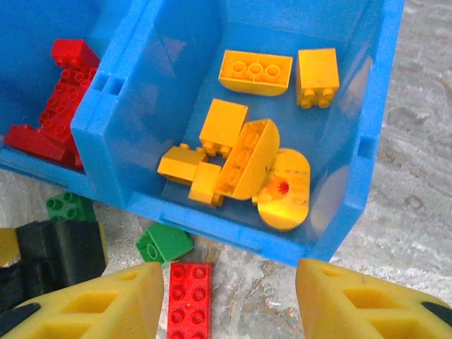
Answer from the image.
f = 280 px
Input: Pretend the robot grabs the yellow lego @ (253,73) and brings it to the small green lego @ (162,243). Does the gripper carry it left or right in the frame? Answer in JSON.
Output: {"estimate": "left"}
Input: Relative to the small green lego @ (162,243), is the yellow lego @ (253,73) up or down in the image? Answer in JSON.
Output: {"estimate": "up"}
